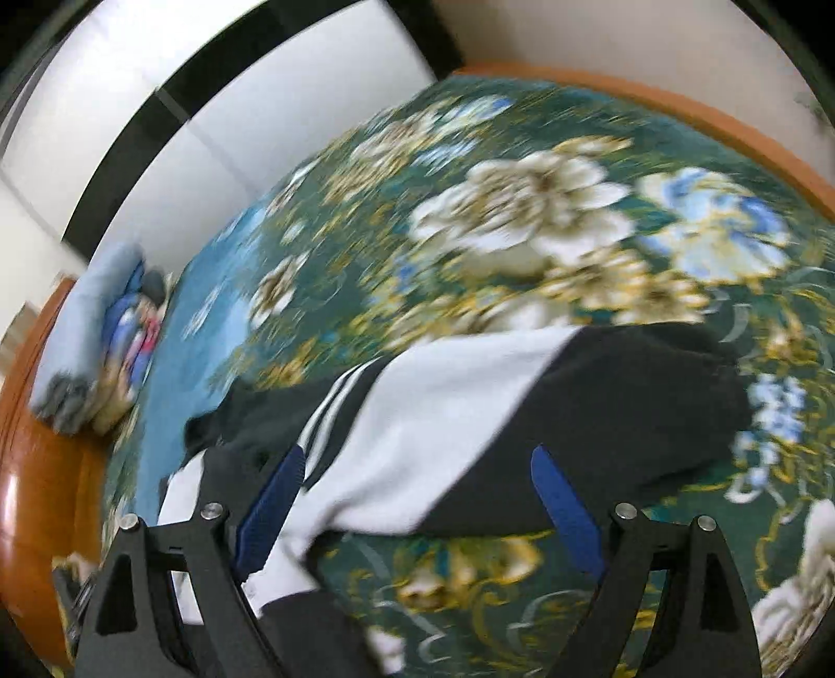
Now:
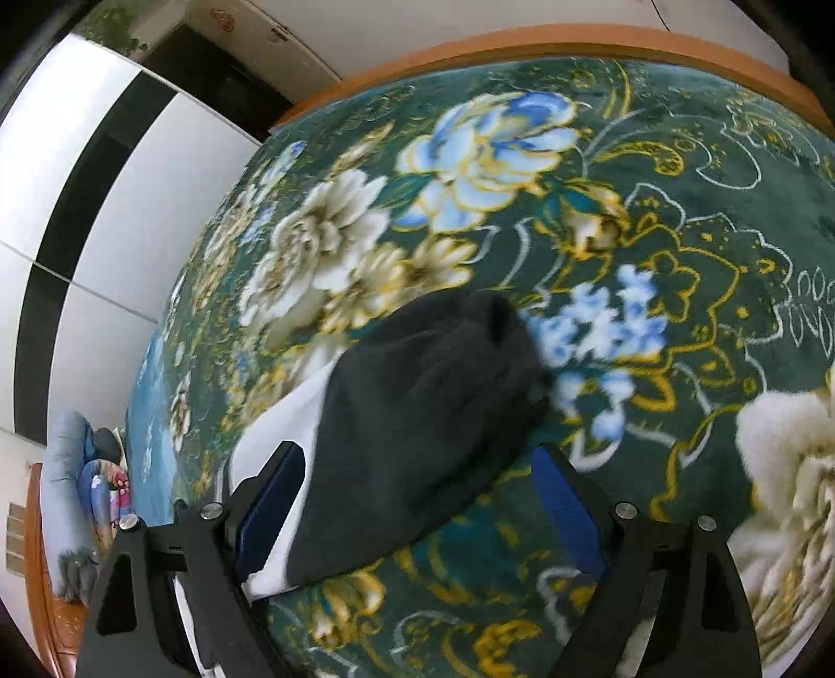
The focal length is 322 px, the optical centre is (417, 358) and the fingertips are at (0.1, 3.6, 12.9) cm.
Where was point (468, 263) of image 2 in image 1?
[701, 311]
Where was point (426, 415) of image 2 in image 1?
[689, 423]
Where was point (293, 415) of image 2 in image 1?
[502, 357]
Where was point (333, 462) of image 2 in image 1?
[554, 421]
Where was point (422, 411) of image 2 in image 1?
[689, 418]
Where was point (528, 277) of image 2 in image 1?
[737, 349]
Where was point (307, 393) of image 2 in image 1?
[529, 344]
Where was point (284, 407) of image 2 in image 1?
[487, 344]
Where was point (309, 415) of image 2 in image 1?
[525, 366]
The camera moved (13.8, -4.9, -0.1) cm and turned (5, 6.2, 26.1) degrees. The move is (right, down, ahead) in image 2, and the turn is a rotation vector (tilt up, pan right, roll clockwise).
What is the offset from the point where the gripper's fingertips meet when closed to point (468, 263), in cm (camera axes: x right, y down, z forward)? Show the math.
Match in image 1: (701, 311)
Lens distortion: too large to triangulate
Depth ≈ 21.1 cm
Right of the camera ≈ 3.5 cm
Down from the camera ≈ -6.5 cm
From the fingertips = (right, down, depth) - fingertips = (3.5, -6.5, 21.1) - (0.1, 3.6, 12.9) = (3.4, -10.1, 8.2) cm
Would closing now pinch that exact spot? no
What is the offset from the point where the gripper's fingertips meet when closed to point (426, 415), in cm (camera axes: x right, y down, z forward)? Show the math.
Match in image 1: (689, 423)
Lens distortion: too large to triangulate
Depth ≈ 16.1 cm
Right of the camera = (x - centre x) * depth / focal length = (426 - 417) * 16.1 / 322 = 0.5 cm
Down from the camera = (y - centre y) * depth / focal length = (415 - 358) * 16.1 / 322 = 2.9 cm
From the fingertips = (right, down, depth) - fingertips = (0.5, 2.9, 16.1) - (0.1, 3.6, 12.9) = (0.4, -0.7, 3.2) cm
Would closing now pinch that exact spot? no
